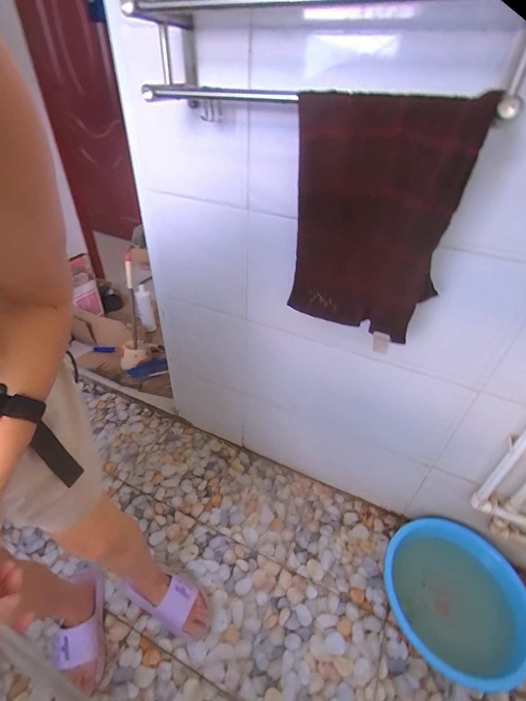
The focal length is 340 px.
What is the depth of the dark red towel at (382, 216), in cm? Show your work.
Edge pixels: (394, 95), (394, 343)
Real size ≈ 41.9 cm
Apparent size = 343 - 95 = 248 px
Depth = focal length * real size / apparent size = 340 * 41.9 / 248 = 57.4 cm
